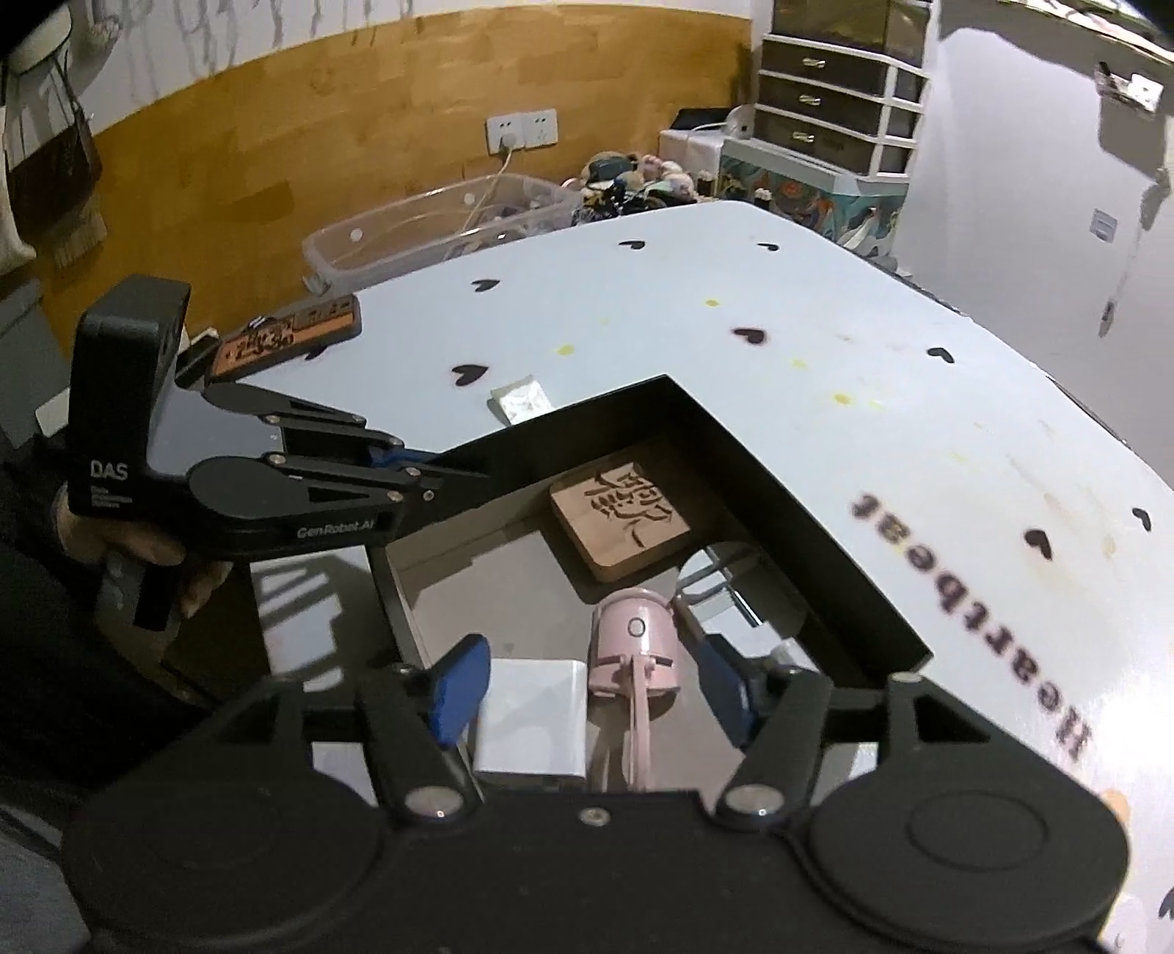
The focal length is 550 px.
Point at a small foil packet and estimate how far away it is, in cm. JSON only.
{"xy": [522, 401], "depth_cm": 37.4}
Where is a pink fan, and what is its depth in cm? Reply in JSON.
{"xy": [635, 646], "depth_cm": 23.5}
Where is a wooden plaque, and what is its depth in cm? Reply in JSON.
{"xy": [287, 346], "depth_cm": 43.6}
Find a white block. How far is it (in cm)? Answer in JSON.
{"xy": [533, 716], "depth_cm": 20.7}
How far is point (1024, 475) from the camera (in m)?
0.33
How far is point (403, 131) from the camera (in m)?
0.85
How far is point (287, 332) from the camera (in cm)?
45.2
